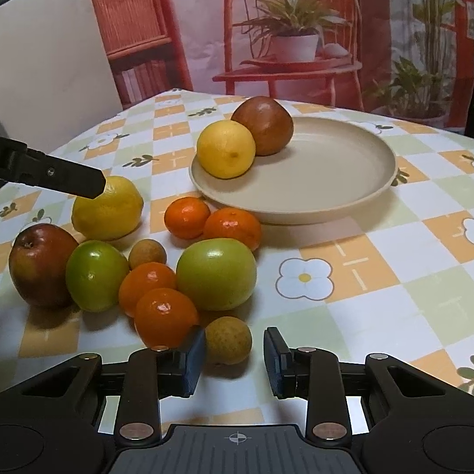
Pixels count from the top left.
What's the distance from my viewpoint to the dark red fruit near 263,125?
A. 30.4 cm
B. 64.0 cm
A.

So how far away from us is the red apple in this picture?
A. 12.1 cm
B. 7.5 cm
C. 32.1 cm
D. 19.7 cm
D.

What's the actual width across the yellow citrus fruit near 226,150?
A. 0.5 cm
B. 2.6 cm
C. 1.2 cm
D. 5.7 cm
D.

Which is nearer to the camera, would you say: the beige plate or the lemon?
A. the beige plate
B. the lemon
B.

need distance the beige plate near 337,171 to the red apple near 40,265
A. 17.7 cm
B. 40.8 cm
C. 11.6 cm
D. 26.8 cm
D.

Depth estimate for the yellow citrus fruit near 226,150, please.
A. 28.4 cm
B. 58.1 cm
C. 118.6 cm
A.

